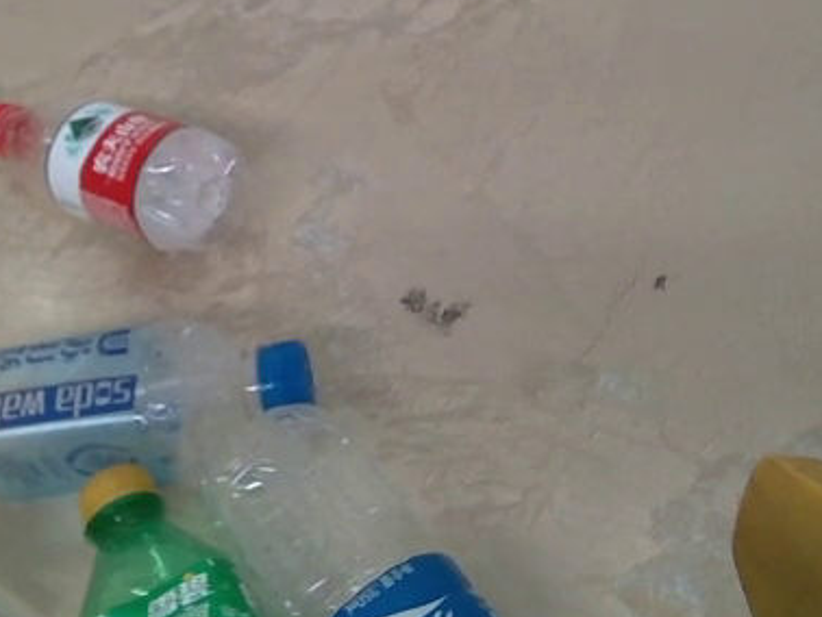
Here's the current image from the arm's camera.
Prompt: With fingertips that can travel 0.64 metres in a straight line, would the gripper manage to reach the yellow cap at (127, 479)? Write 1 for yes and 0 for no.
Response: 1

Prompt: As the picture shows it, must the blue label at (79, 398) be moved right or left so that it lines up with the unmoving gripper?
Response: Right.

